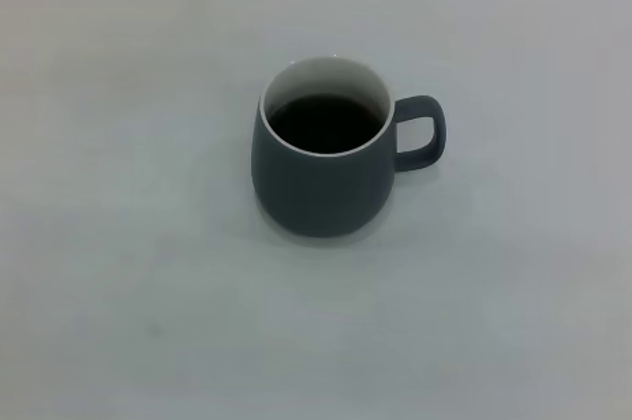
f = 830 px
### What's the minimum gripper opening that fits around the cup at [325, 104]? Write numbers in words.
One hundred ten millimetres

